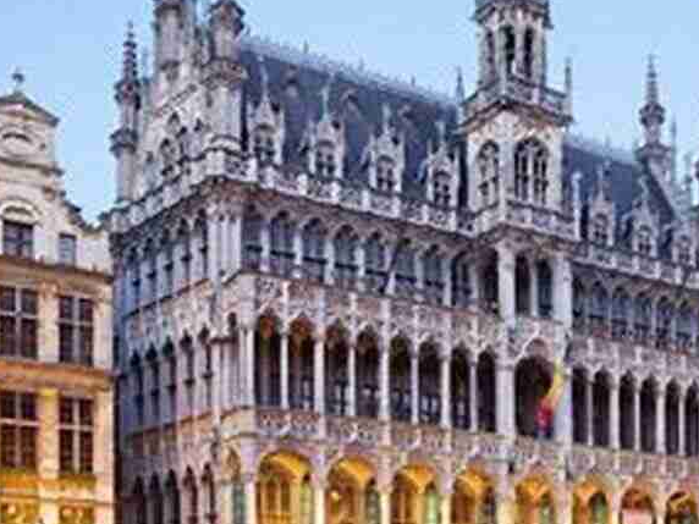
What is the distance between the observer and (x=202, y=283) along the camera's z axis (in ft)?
216

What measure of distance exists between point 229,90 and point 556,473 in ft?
65.7

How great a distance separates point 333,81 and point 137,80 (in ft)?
25.6

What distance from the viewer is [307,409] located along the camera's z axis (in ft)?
214

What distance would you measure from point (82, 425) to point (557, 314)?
20.7 m

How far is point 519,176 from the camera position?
73.4 metres

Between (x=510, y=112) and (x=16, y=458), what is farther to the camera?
(x=510, y=112)

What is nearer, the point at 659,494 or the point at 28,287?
the point at 28,287

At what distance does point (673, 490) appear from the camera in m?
78.2

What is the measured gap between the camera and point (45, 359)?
6208 cm

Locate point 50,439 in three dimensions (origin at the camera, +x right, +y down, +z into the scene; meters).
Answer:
(-9.71, 5.77, 61.84)

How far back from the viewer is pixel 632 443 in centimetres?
7783

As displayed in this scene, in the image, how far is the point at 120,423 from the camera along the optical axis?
71.8 m

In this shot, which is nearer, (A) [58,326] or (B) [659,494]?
(A) [58,326]

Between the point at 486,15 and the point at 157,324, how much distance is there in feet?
59.7

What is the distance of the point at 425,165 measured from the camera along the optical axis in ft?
241

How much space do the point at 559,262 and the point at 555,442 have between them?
282 inches

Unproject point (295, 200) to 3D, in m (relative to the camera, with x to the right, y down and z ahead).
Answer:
(-1.93, -2.18, 67.04)

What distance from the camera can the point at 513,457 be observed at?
71.6 m

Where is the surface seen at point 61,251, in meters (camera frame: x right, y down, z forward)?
(-9.61, -0.38, 63.37)

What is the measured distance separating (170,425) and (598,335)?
18.6m
